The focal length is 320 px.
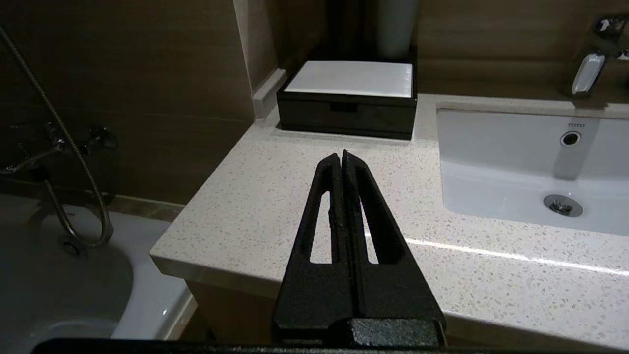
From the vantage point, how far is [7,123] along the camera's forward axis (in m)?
0.755

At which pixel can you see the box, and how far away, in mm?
(348, 98), 481 mm

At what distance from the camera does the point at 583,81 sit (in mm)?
552

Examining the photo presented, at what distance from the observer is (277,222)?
37.9 cm

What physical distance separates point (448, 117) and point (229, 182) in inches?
16.72

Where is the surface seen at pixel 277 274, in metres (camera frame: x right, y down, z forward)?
(-0.039, 0.096, 0.325)

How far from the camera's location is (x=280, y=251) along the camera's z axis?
34.7 centimetres

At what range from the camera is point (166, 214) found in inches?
31.39

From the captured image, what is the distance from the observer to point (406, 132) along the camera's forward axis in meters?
0.493

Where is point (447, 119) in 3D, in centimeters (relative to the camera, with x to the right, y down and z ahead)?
(25.2, -11.8, 60.8)

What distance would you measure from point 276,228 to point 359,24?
42.7cm

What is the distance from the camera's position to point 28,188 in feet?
2.820

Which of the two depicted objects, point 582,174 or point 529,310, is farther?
point 582,174

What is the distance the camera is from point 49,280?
0.859 meters

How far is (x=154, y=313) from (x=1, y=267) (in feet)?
2.055

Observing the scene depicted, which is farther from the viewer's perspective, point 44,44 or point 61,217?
point 61,217

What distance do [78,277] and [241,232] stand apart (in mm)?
728

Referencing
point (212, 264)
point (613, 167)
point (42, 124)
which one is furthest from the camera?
point (42, 124)
